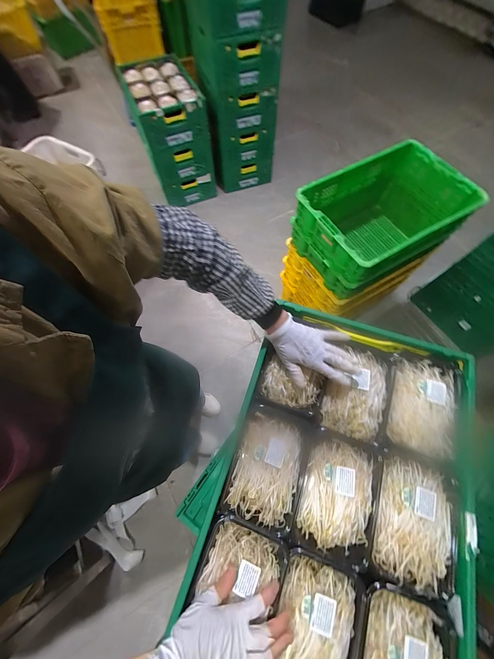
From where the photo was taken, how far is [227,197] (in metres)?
2.13

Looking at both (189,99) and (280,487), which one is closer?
(280,487)

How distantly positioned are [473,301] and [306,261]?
2.470ft

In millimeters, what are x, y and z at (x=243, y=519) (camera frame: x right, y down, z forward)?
(-6, 307, 401)

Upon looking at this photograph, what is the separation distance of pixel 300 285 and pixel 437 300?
0.68 metres

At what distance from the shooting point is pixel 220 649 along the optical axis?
310 millimetres

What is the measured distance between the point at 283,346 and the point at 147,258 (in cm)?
28.7

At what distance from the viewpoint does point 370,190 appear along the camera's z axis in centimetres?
116.7

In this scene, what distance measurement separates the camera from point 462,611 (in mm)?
347

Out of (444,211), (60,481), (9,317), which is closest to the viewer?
(9,317)

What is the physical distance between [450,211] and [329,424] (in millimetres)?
1128

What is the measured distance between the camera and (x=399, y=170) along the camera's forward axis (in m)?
1.10

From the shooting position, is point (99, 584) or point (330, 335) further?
point (99, 584)

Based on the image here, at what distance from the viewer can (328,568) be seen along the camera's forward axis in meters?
0.38

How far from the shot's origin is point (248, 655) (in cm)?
31.9

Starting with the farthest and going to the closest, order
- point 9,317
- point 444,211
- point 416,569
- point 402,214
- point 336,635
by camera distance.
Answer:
point 402,214
point 444,211
point 416,569
point 336,635
point 9,317

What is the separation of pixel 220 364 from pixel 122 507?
2.875 feet

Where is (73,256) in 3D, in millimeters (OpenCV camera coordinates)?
(-145, -61, 207)

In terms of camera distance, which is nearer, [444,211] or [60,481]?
[60,481]

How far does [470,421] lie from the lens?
0.47m

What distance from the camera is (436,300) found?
48.76 inches

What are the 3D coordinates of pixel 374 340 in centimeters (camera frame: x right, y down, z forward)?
(27.9, 2.4, 54.1)

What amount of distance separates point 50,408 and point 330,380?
1.411 feet
